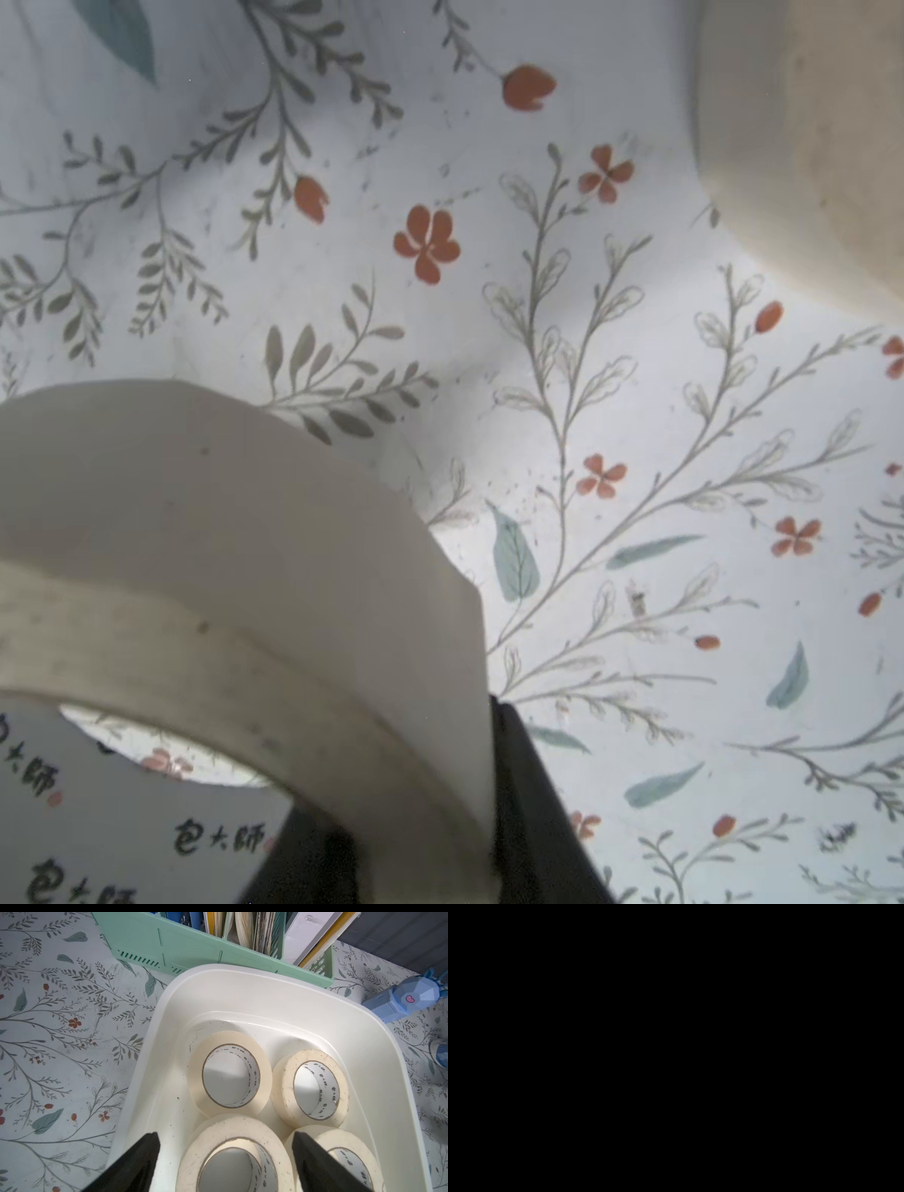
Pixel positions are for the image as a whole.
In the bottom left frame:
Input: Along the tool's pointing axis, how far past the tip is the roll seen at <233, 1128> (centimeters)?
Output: 4.8 cm.
